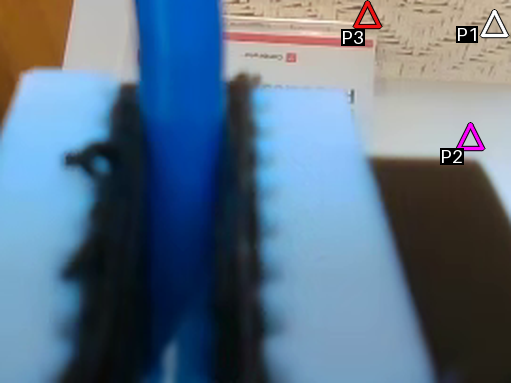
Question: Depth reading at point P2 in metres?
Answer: 1.83

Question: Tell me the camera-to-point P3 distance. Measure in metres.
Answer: 1.73

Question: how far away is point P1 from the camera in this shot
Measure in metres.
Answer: 1.72

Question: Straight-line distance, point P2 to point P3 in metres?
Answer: 0.27

